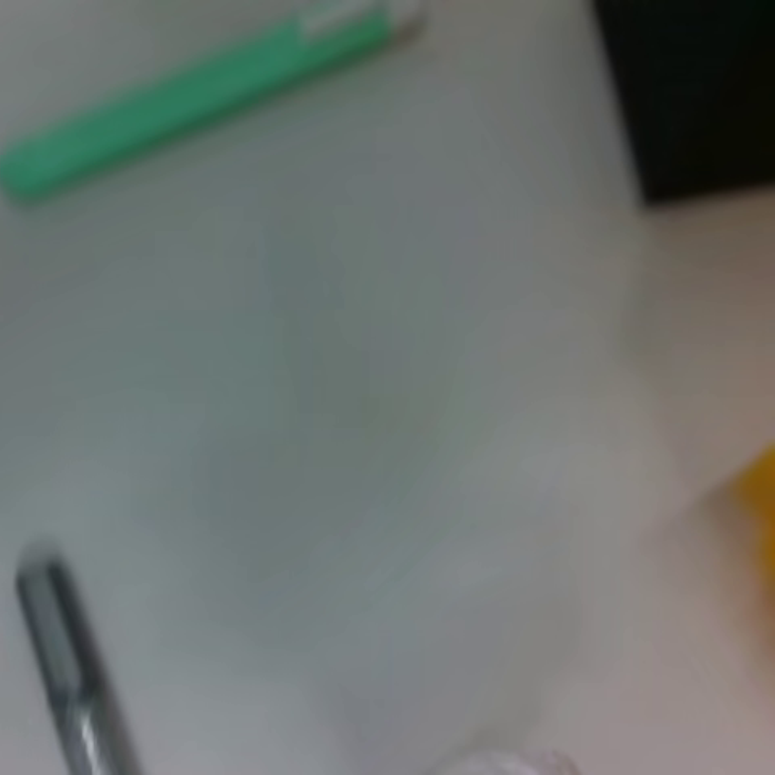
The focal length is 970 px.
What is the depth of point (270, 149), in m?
0.280
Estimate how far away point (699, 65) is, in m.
0.223
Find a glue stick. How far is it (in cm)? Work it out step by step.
Position in the image: (75, 661)
Endpoints: (41, 676), (101, 657)
Span in pixels = √((101 - 41)² + (676 - 657)²) = 63 px
Actual span ≈ 1.5 cm
Depth = focal length × actual span / span in pixels = 970 × 1.5 / 63 = 23.1 cm
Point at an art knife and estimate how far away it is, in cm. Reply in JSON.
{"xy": [204, 97], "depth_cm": 27.5}
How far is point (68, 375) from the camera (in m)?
0.265
